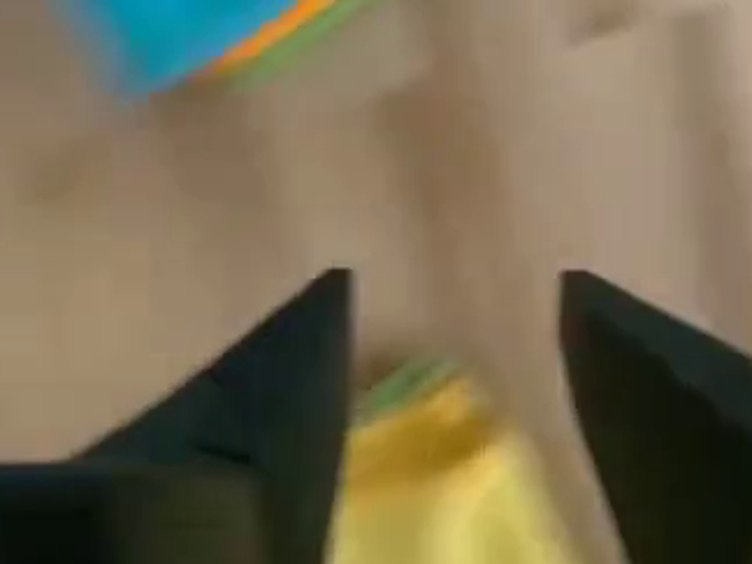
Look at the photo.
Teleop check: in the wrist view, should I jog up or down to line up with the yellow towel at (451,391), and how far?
Down by 76 millimeters.
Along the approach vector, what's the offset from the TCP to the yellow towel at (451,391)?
~82 millimeters.
